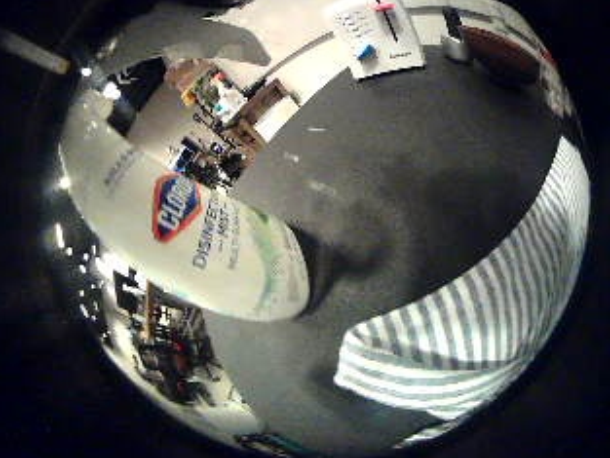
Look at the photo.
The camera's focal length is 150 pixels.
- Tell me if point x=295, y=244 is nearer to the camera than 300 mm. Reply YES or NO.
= YES
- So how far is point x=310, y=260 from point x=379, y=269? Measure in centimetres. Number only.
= 6.1
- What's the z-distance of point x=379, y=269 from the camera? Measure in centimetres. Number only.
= 10.2
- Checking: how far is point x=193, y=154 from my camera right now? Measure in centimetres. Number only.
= 362.4
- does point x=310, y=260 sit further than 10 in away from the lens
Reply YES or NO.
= NO
